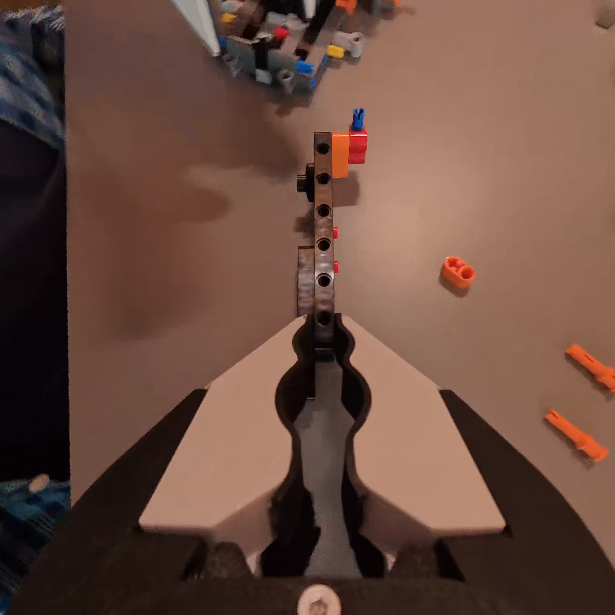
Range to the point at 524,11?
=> approximately 8.8 inches
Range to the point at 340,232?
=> approximately 7.5 inches
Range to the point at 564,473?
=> approximately 5.5 inches
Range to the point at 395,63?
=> approximately 8.8 inches
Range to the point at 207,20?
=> approximately 6.1 inches
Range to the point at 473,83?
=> approximately 8.3 inches
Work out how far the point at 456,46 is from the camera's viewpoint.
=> approximately 8.7 inches
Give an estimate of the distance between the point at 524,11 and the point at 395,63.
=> approximately 3.1 inches
